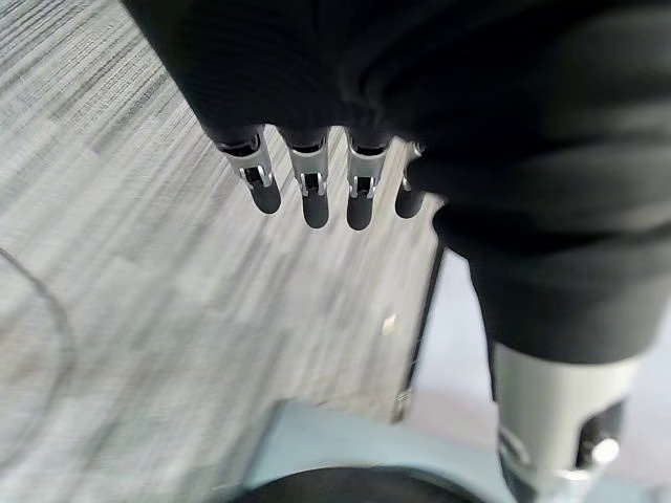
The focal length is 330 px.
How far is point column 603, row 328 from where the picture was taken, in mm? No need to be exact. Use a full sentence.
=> Point column 603, row 328 has a depth from the camera of 62 millimeters.
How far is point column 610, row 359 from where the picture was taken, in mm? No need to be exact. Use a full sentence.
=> Point column 610, row 359 has a depth from the camera of 64 millimeters.
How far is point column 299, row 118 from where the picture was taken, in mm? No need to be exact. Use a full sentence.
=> Point column 299, row 118 has a depth from the camera of 82 millimeters.
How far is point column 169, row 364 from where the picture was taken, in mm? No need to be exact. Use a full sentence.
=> Point column 169, row 364 has a depth from the camera of 612 millimeters.
